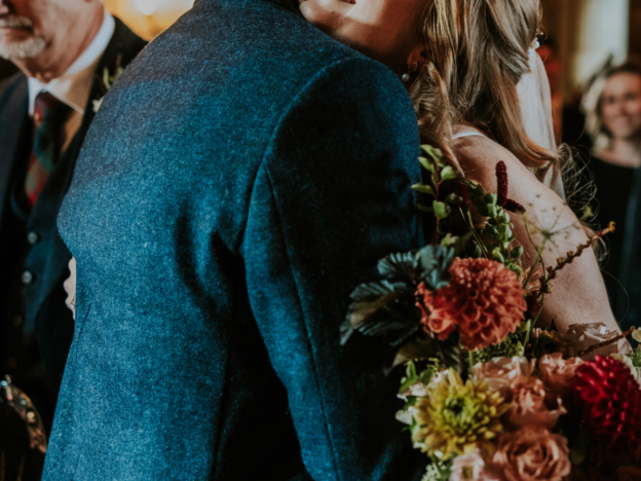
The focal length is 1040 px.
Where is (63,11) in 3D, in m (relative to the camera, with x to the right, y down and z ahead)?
(-0.57, -0.51, 2.36)

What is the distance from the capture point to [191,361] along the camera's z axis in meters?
1.21

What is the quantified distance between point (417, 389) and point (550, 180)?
2.46 feet

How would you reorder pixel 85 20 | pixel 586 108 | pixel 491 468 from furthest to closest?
pixel 586 108, pixel 85 20, pixel 491 468

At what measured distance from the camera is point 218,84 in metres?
1.18

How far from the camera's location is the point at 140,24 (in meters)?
8.60

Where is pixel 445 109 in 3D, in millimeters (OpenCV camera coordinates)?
(185, -195, 1535)

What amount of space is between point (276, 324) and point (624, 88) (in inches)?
143

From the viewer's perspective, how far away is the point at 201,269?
3.90 feet

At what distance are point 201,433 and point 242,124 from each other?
13.8 inches

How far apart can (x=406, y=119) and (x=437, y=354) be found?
267mm

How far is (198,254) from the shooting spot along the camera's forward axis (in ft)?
3.89

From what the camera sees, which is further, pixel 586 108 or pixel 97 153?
pixel 586 108

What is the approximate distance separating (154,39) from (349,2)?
0.28 metres

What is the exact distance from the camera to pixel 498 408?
1065 mm

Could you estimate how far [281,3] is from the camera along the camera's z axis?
1332 millimetres

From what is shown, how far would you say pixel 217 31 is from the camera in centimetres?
126

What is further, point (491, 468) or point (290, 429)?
point (290, 429)

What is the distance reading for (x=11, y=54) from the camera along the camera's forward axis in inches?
92.9

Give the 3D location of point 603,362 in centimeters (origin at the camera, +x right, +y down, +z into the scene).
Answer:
(30, 13, 110)

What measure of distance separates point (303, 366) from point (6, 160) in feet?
4.73

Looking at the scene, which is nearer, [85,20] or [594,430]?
[594,430]

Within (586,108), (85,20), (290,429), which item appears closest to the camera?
(290,429)
